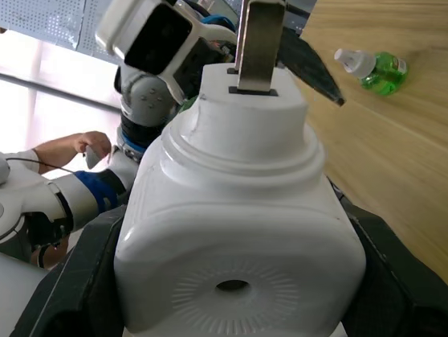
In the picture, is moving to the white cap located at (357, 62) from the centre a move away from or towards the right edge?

Towards.

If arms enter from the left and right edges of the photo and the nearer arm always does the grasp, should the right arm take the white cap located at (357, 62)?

Yes.

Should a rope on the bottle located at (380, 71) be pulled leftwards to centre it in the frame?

Yes.

